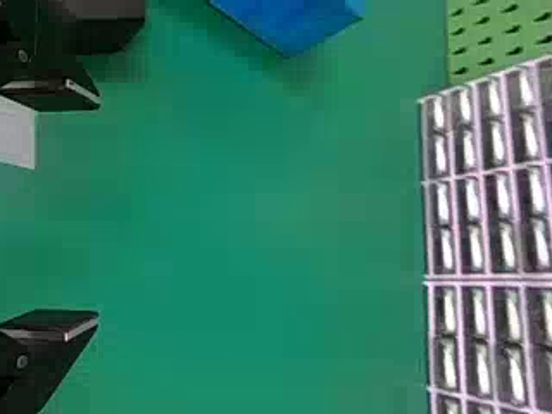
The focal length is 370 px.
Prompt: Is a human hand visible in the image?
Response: No, none is visible.

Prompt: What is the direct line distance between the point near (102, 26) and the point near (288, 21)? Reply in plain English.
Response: approx 198 millimeters

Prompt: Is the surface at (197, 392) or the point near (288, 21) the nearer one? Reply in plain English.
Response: The surface at (197, 392), by the look of it.

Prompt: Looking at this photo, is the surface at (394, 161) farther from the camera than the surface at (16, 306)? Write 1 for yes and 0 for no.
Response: 1

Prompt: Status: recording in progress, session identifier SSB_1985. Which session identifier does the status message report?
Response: The reported session identifier is SSB_1985.

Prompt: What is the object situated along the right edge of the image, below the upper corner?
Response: It is a grid of rectangular compartments with shiny, silvery highlights.

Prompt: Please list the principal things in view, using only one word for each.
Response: Gripper, block, baseplate, grid

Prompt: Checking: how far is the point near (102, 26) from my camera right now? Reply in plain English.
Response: The depth is 239 millimeters.

